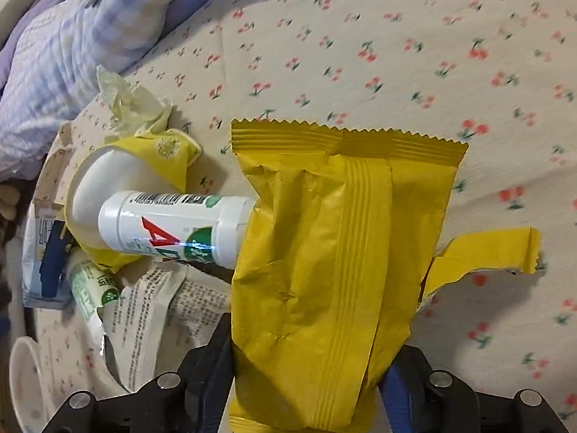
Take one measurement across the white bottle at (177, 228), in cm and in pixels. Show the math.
True size ≈ 3.4 cm
Edges: (177, 193), (177, 260)
Size in pixels = 260 - 193 = 67 px
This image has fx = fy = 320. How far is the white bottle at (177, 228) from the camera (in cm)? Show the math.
Distance from the camera = focal length * true size / size in pixels = 320 * 3.4 / 67 = 16.2 cm
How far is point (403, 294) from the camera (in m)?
0.08
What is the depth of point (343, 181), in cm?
7.9
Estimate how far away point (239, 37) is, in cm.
23.9
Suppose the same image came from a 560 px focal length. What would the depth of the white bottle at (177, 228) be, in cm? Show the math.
Distance from the camera = focal length * true size / size in pixels = 560 * 3.4 / 67 = 28.4 cm
